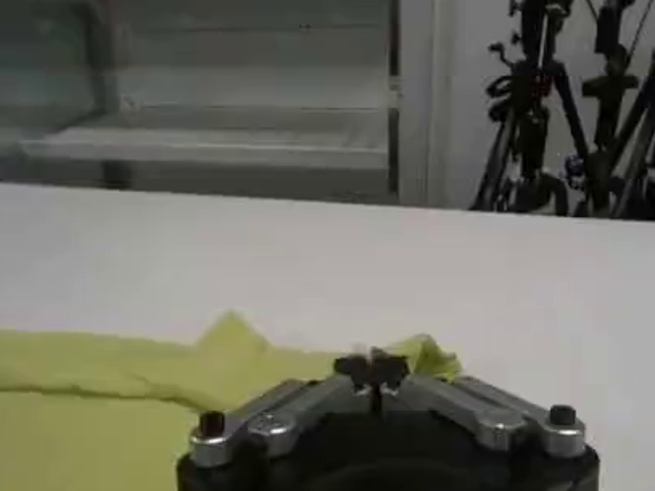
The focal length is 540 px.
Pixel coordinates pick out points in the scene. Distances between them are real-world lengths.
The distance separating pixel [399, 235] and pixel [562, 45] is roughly 1.10 metres.
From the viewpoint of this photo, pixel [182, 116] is 1.41 metres away.
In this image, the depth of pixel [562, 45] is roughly 1.34 metres.
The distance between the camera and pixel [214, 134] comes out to 1.23 metres.
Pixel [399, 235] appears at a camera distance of 0.52 metres.
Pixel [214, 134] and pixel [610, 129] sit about 0.84 metres from each other.
